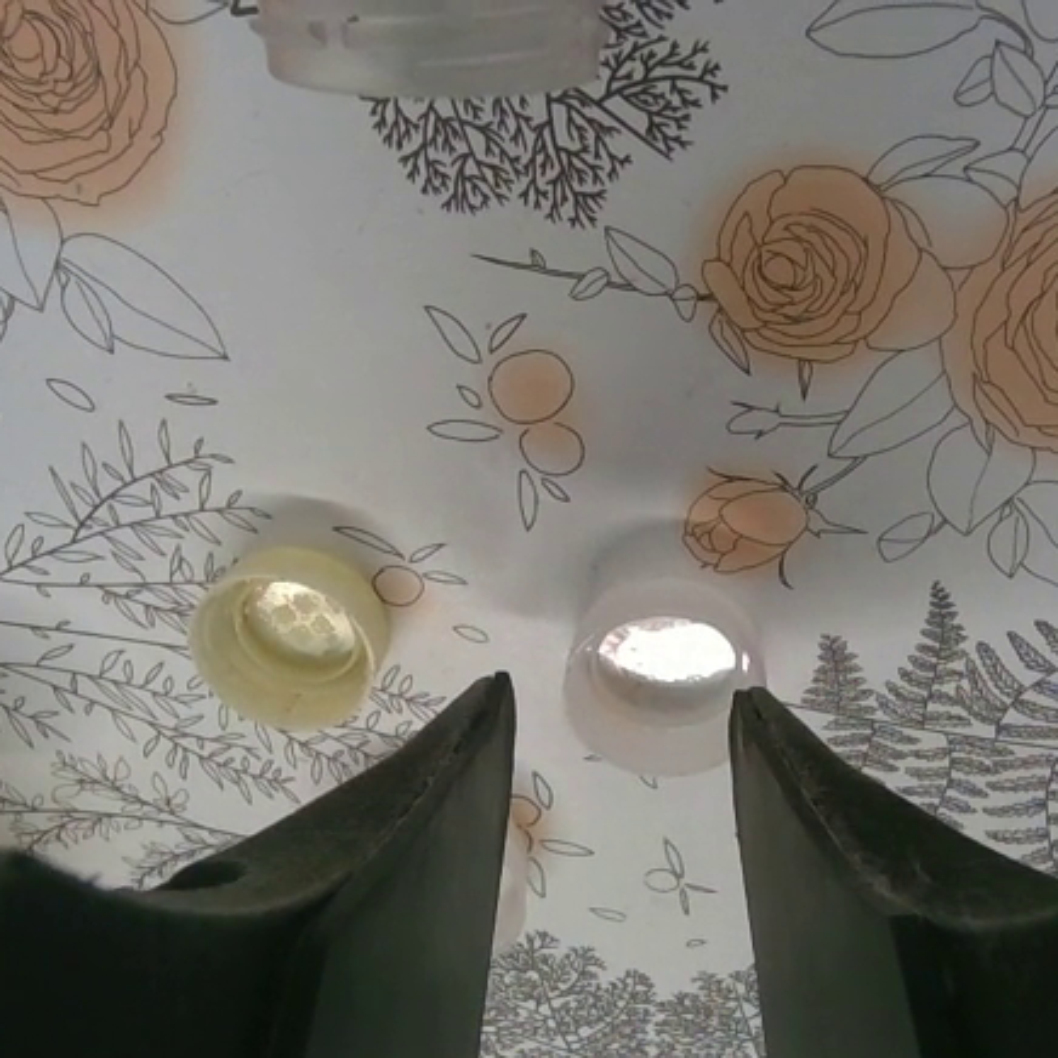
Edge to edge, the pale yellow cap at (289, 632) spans 1 inch.
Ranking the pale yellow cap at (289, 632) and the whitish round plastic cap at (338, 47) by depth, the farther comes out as the pale yellow cap.
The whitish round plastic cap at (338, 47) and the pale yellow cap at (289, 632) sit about 4 inches from each other.
